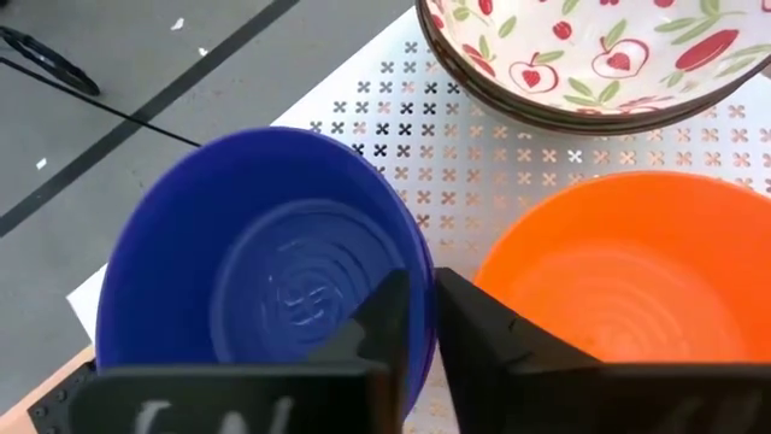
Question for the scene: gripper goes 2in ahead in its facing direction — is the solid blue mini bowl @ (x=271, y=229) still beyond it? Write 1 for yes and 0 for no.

0

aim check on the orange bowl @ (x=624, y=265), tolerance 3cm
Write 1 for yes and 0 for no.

0

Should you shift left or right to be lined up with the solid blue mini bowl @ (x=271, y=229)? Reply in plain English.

Aligning the TCP with the solid blue mini bowl @ (x=271, y=229) requires a shift to the left.

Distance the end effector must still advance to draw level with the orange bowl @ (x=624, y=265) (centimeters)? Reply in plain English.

The remaining forward travel before the fingers are even with the orange bowl @ (x=624, y=265) is 3.6cm.

